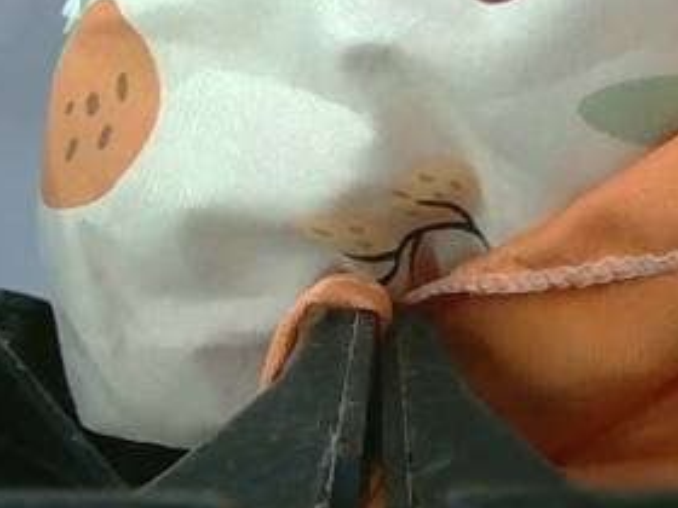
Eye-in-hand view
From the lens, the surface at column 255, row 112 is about 13.5 cm away.
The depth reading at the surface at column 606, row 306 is 11.9 cm.
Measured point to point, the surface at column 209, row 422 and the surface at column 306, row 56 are 5.7 cm apart.
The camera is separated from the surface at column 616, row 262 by 11.5 cm.
